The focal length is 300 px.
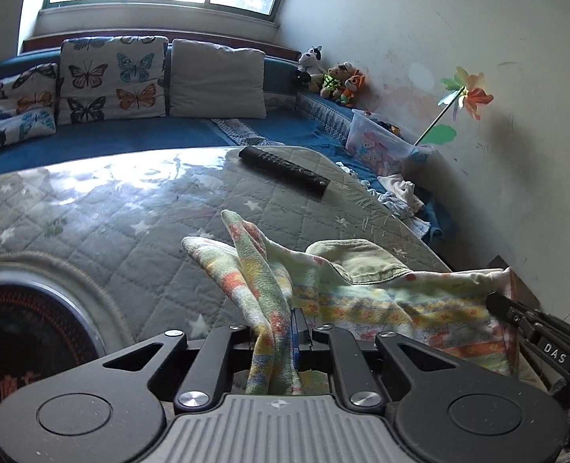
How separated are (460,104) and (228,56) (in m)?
1.289

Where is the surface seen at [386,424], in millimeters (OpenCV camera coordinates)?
(22, 40, 50)

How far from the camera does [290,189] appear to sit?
1.545 ft

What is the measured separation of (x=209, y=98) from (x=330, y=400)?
1.745 metres

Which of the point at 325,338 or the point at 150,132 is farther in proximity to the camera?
the point at 150,132

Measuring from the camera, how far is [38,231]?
0.826 feet

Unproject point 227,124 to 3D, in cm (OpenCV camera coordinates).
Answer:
(-31.7, -59.5, 154.4)

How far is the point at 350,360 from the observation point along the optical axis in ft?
0.261

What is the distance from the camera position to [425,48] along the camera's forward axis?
1303 millimetres

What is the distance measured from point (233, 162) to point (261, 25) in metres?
2.434

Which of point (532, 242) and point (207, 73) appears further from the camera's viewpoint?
point (207, 73)

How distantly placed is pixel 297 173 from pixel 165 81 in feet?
4.529

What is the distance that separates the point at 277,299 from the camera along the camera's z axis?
0.476ft

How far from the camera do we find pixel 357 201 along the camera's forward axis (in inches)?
19.88

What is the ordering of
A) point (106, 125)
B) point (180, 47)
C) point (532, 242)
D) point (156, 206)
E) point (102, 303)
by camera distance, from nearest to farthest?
1. point (102, 303)
2. point (156, 206)
3. point (532, 242)
4. point (106, 125)
5. point (180, 47)

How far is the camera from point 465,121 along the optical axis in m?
1.231

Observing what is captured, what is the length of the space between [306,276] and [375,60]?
73.90 inches

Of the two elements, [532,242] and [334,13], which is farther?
[334,13]

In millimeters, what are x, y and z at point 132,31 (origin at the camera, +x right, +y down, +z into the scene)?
(-1042, -1401, 1483)

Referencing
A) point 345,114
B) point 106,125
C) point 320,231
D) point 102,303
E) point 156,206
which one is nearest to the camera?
point 102,303

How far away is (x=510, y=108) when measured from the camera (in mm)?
1009

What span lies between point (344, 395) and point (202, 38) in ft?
7.818

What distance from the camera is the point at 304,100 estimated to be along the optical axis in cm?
188.4
